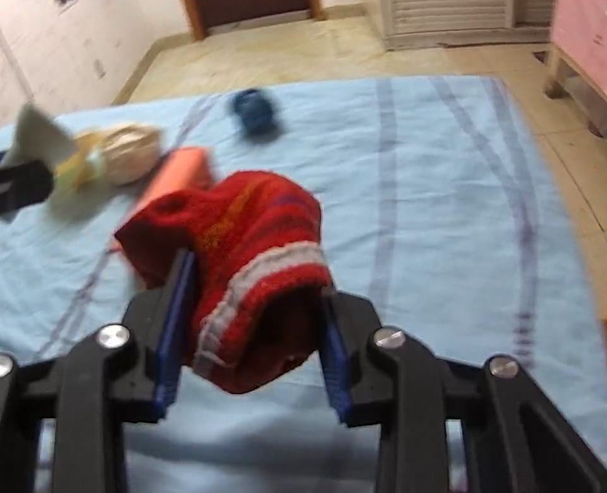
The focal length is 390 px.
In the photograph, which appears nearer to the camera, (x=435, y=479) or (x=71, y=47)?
(x=435, y=479)

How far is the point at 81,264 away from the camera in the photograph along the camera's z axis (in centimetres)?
22.5

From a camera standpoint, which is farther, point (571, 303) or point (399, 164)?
point (399, 164)

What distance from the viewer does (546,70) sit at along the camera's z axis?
5.086ft

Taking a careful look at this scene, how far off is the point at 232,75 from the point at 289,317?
2.031 metres

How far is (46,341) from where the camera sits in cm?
18.9

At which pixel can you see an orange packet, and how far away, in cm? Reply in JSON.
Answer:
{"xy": [179, 170], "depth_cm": 23.5}

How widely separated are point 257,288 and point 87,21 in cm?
205.6

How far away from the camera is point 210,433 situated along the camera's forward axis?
15.3 cm

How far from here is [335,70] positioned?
69.69 inches

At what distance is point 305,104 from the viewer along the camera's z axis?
0.965 feet

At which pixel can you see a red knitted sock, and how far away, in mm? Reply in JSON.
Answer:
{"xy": [242, 243], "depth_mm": 98}

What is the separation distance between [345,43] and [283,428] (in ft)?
7.080

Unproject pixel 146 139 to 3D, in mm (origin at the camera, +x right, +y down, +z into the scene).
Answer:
(-113, -75, 258)

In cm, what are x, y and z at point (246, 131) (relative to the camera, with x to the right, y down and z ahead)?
(-4.3, -8.8, 28.8)

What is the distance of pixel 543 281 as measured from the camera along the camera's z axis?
0.588 feet

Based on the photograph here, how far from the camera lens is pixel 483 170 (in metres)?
0.228

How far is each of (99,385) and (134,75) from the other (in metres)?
2.365
